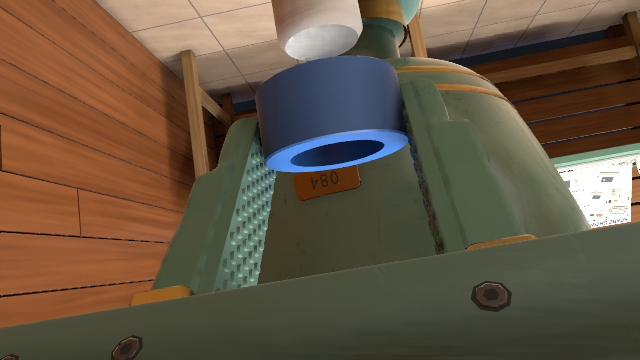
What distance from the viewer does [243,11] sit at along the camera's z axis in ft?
6.046

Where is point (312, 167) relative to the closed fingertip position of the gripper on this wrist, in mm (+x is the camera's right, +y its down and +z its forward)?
(-7, 13, 5)

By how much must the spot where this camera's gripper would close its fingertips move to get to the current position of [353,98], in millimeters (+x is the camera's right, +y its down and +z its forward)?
(4, -4, -28)

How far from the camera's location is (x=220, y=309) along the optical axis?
6.8 cm

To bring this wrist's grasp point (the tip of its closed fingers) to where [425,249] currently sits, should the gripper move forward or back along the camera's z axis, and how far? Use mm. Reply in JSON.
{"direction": "forward", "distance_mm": 210}

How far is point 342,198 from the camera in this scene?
1.250 ft

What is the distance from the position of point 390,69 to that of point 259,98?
0.039 meters

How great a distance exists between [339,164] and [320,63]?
44 mm

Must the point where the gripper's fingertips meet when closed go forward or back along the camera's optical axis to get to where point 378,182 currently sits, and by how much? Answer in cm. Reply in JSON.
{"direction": "forward", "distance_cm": 22.1}

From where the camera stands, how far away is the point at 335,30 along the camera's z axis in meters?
0.144

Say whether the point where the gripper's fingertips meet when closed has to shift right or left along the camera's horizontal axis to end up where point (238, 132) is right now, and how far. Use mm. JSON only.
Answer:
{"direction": "left", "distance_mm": 30}

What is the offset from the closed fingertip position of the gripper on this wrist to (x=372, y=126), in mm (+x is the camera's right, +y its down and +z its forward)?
(9, 3, -28)

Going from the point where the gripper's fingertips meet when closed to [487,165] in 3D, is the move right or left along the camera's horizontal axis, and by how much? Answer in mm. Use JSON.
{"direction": "right", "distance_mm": 31}

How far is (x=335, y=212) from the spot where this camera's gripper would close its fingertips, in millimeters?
236

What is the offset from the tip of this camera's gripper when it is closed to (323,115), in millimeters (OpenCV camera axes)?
(-4, 1, -29)

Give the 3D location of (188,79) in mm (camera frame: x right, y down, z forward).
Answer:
(-578, -442, 2041)

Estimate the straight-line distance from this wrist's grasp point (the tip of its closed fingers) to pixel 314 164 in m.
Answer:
0.015

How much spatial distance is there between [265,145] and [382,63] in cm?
4.1

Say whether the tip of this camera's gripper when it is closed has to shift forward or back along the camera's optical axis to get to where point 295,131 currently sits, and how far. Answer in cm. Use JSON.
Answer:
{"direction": "back", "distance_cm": 2.7}

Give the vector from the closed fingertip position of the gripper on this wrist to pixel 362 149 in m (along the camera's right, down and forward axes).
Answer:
(0.009, 0.007, 0.004)
